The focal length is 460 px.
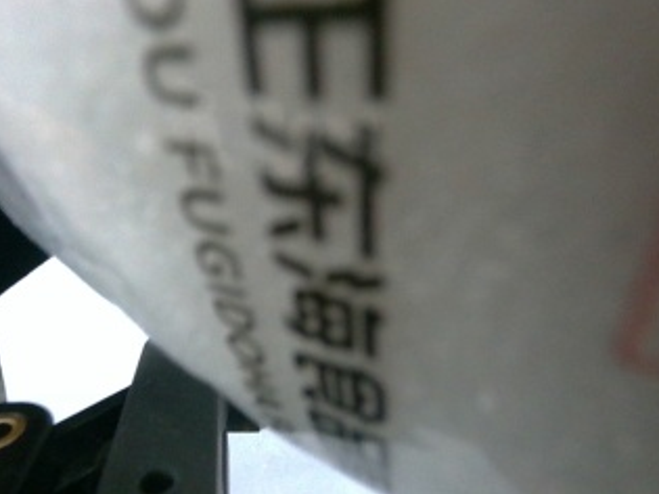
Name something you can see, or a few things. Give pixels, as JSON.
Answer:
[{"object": "bag", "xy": [490, 206]}]

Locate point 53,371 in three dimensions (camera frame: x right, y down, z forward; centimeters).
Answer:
(-16.8, 7.6, 26.6)

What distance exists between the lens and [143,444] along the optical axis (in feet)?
0.20

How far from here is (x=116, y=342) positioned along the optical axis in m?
0.26

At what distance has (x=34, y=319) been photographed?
30.1cm

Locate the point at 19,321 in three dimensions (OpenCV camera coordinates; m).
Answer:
(-0.217, 0.052, 0.306)

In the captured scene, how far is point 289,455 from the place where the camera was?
192 millimetres

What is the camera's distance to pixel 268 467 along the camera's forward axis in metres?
0.19

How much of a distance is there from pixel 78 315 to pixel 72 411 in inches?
2.73

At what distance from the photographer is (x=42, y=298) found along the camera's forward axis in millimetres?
313

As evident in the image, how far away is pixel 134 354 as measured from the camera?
0.25 m

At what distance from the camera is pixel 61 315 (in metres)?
0.29
